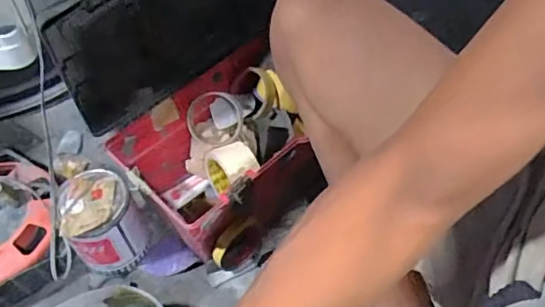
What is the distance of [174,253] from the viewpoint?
0.779 m

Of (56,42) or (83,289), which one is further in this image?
(83,289)

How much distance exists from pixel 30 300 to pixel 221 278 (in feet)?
0.873

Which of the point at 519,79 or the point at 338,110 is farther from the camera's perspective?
the point at 338,110

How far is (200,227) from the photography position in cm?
64.7

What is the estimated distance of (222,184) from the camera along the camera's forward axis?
32.56 inches

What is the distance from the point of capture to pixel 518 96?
0.265 metres

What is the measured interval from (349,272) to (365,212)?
0.141 feet

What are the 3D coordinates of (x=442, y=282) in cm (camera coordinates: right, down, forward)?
(15.2, 11.6, 47.5)

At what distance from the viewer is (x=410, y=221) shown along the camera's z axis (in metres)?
0.350

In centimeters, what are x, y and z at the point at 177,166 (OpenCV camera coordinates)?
(-14.8, 2.0, 82.4)

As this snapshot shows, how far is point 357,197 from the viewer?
351 mm

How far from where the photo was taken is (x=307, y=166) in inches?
29.50

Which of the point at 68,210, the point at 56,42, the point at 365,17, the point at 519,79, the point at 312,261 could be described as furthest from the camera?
the point at 68,210

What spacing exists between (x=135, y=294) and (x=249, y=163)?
23.9 cm

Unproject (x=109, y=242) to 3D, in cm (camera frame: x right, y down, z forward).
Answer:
(-21.7, 11.9, 70.3)

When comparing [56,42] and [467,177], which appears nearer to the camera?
[467,177]

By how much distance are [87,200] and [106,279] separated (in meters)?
0.133

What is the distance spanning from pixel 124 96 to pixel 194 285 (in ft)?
0.923

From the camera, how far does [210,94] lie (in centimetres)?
78.7

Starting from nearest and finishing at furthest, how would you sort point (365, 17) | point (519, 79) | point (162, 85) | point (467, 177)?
point (519, 79) → point (467, 177) → point (365, 17) → point (162, 85)

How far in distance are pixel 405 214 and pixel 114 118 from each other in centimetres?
49.8

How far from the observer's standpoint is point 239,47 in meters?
0.810
